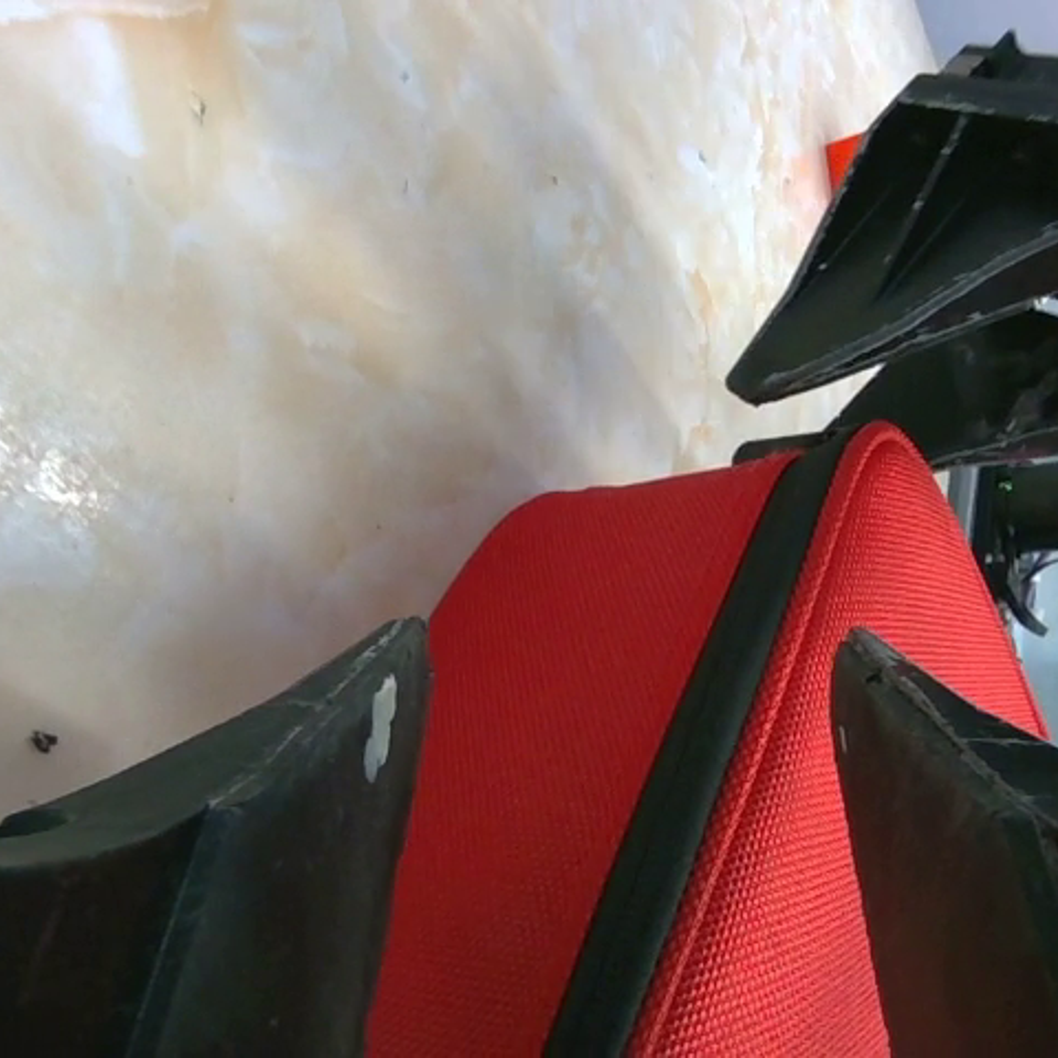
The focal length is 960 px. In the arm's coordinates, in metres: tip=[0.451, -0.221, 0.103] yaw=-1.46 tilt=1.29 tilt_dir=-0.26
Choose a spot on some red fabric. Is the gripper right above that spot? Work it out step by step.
Red fabric: at (765, 990)
Going straight down, the gripper lands at: (308, 679)
Offset right in the image: about 0.019 m
Offset up in the image: about -0.050 m
Image right, in the arm's axes = (cos(yaw), sin(yaw)) = (cos(-1.46), sin(-1.46)) = (0.111, -0.994)
Image up, in the arm's axes = (-sin(yaw), cos(yaw)) = (0.994, 0.111)
Move = offset right * image right + offset up * image up = 0.019 * (0.111, -0.994) + (-0.050) * (0.994, 0.111) = (-0.048, -0.024) m
Goal = tip + move = (0.451, -0.221) + (-0.048, -0.024) = (0.403, -0.245) m
Length of the move = sqrt((-0.048)^2 + (-0.024)^2) = 0.054 m
Lined up (within 0.02 m)? 0.054 >= 0.02, so no
